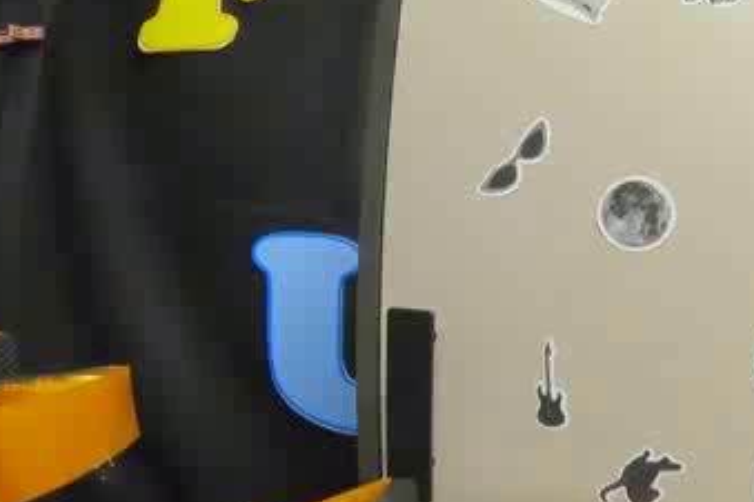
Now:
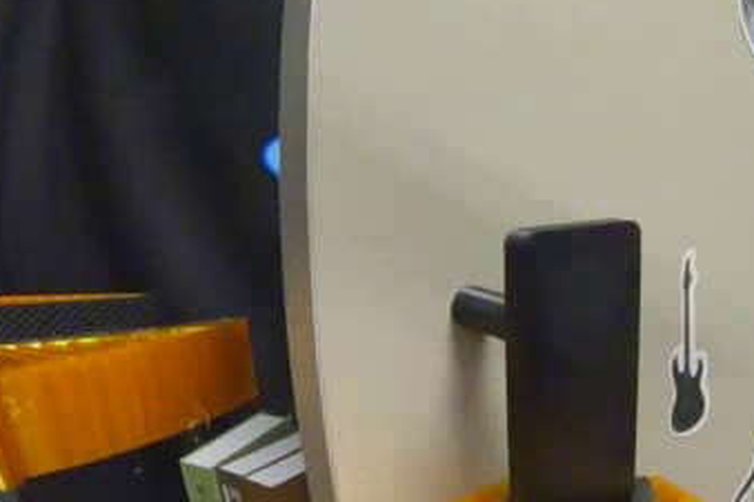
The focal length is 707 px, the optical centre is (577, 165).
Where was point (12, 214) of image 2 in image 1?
out of view
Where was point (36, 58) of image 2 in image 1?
[20, 130]
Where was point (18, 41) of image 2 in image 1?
[3, 109]
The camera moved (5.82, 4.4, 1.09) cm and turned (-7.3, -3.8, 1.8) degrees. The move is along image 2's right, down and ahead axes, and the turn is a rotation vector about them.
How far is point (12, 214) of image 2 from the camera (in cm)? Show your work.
Same point in image 1: out of view, so can't triangulate
Depth by eye ≈ 88.7 cm
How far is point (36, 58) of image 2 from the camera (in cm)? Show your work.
Same point in image 1: (20, 130)
Lens distortion: too large to triangulate
Depth by eye ≈ 92.2 cm
